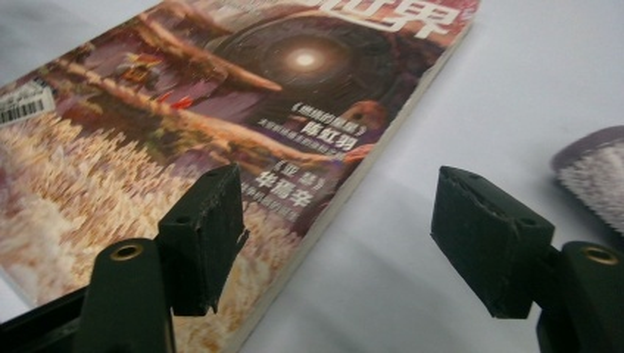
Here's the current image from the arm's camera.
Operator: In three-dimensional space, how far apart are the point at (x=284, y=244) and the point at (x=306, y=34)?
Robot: It's about 135 millimeters.
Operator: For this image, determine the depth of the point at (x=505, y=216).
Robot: Its depth is about 65 millimeters.
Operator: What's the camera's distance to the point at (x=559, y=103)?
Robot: About 170 millimeters from the camera.
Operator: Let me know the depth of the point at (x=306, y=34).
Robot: Approximately 193 millimeters.
